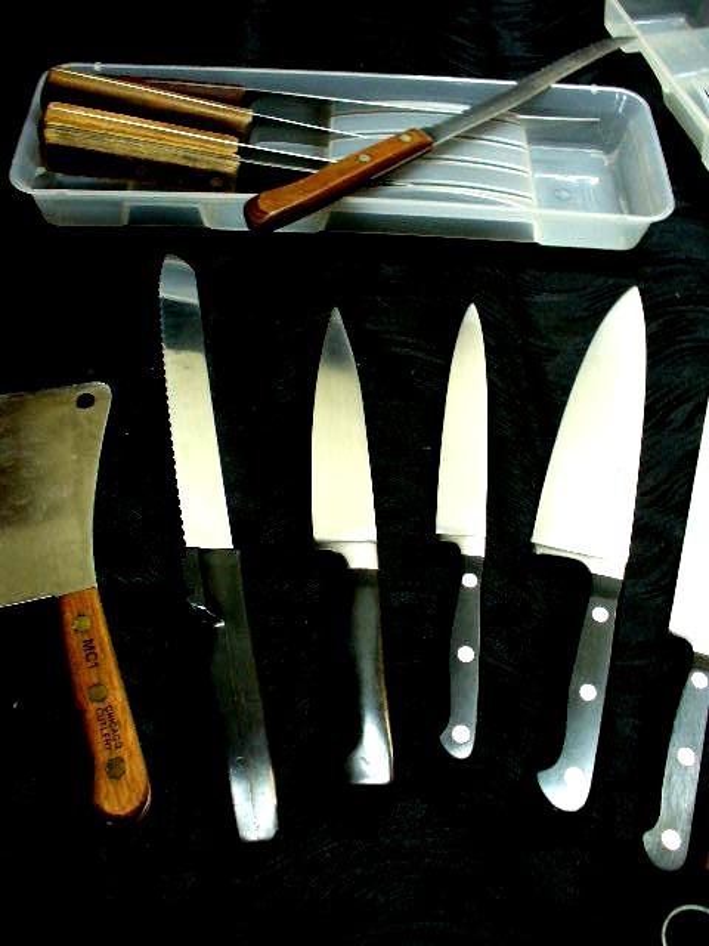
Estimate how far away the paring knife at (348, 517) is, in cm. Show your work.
Opposite edges: (330, 320), (363, 785)
Actual size parallel to the image plane ≈ 23.3 cm
Apparent size = √((363 - 330)² + (785 - 320)²) = 466 px
Focal length ≈ 1010 px
Depth = focal length · actual size / apparent size = 1010 · 23.3 / 466 = 50.5 cm
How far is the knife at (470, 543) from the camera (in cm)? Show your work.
Opposite edges: (470, 307), (450, 756)
Actual size parallel to the image plane ≈ 22.9 cm
Apparent size = √((470 - 450)² + (756 - 307)²) = 449 px
Depth = focal length · actual size / apparent size = 1010 · 22.9 / 449 = 51.5 cm
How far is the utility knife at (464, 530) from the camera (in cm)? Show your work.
Opposite edges: (470, 306), (450, 756)
Actual size parallel to the image plane ≈ 22.9 cm
Apparent size = √((470 - 450)² + (756 - 306)²) = 450 px
Depth = focal length · actual size / apparent size = 1010 · 22.9 / 450 = 51.4 cm
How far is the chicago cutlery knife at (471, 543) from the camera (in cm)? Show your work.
Opposite edges: (465, 311), (465, 759)
Actual size parallel to the image plane ≈ 22.7 cm
Apparent size = 759 - 311 = 448 px
Depth = focal length · actual size / apparent size = 1010 · 22.7 / 448 = 51.2 cm
